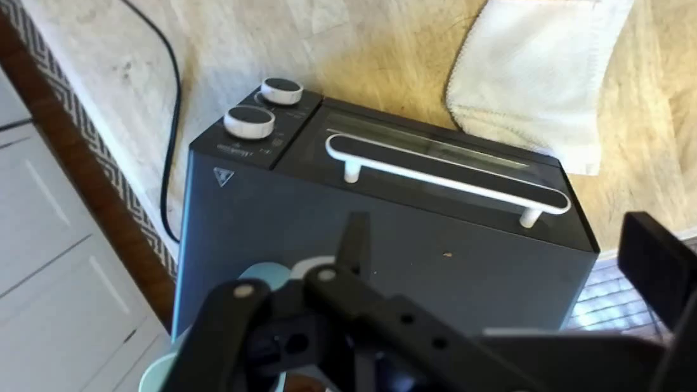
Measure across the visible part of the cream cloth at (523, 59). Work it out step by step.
True span ~ 16.3 cm
Edge pixels: (463, 46), (603, 77)
Span in the image = sqrt((603 - 463)**2 + (77 - 46)**2) = 143 px
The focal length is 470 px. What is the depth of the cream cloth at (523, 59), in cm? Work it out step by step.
Depth = focal length * true span / span in the image = 470 * 16.3 / 143 = 53.6 cm
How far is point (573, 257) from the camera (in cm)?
38.7
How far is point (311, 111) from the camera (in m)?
0.49
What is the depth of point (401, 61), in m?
0.54
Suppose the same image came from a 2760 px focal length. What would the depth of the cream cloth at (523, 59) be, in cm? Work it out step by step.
Depth = focal length * true span / span in the image = 2760 * 16.3 / 143 = 314.6 cm
